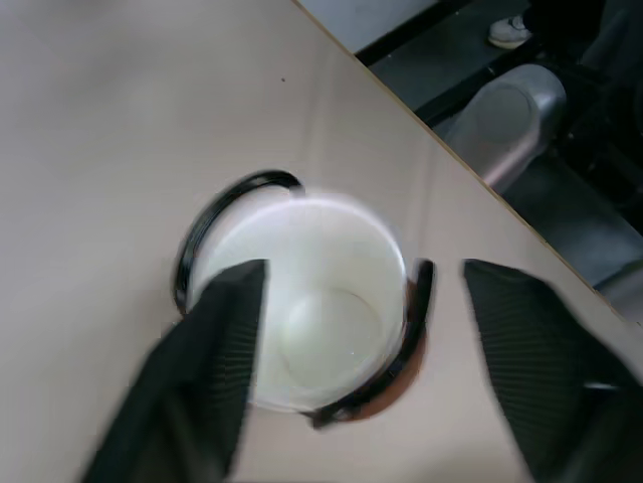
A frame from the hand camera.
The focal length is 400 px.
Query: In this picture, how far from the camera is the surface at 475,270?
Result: 3.8 in or so.
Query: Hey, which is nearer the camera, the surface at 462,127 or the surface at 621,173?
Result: Looks like the surface at 621,173.
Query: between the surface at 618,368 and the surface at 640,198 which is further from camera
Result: The surface at 640,198 is the farther one.
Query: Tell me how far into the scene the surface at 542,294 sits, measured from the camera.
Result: Maybe 2.9 in.
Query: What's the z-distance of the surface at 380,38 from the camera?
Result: It's 40.6 in away.
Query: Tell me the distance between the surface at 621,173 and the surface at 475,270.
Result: My estimate is 14.0 in.
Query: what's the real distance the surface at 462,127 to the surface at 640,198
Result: About 7.2 in, straight-line.
